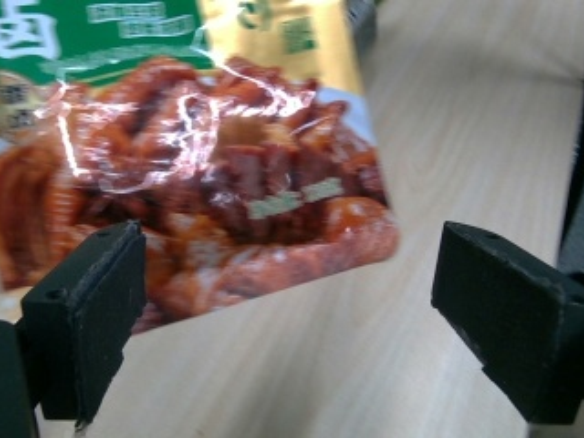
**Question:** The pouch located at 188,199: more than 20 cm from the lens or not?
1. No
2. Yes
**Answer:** 1

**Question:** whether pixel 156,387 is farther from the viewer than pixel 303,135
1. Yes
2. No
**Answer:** 2

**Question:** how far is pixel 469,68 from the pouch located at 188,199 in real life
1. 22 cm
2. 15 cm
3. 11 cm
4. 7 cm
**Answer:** 1

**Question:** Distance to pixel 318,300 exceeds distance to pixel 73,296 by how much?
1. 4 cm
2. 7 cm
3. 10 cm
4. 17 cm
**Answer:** 3

